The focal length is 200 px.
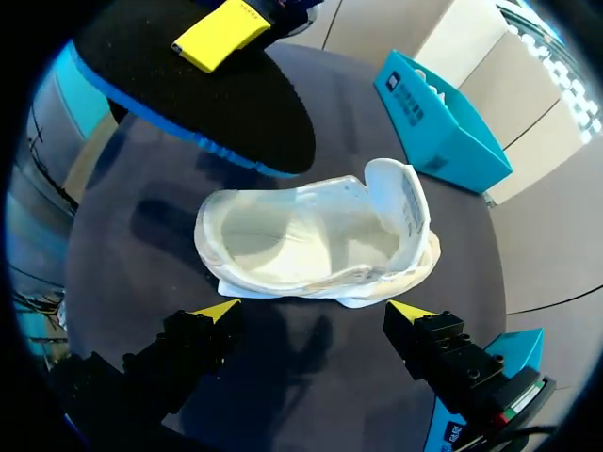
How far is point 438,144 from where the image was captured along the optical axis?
0.277m

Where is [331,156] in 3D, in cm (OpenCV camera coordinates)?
(2.7, -12.2, 30.5)

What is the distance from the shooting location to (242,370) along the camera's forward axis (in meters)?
0.173

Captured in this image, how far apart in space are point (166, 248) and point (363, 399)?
0.321 m

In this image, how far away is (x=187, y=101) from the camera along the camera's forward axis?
0.039 metres

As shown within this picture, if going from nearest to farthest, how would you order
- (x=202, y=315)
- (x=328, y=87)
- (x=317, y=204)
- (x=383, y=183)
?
1. (x=202, y=315)
2. (x=383, y=183)
3. (x=317, y=204)
4. (x=328, y=87)

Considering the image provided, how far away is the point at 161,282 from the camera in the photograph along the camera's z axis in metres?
0.179

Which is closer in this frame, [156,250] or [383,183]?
[383,183]

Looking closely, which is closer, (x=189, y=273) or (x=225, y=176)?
(x=189, y=273)

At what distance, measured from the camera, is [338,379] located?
19.5 centimetres

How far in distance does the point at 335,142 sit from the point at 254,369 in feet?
1.175

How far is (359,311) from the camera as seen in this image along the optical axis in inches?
9.15

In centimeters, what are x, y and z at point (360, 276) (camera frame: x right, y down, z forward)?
(3.2, 3.1, 13.4)

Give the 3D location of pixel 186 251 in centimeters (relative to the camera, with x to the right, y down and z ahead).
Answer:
(-15.3, 2.4, 20.1)

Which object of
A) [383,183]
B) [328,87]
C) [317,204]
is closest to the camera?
[383,183]

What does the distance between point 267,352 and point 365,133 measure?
1.320 ft

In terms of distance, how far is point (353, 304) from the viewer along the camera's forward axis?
22.1 centimetres

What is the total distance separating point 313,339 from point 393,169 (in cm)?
19.6

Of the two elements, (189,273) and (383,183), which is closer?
(383,183)

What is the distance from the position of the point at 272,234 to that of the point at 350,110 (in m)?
0.342

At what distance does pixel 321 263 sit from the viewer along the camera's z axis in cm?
22.1

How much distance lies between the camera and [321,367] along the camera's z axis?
196 mm

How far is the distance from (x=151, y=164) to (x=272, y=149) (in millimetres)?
292
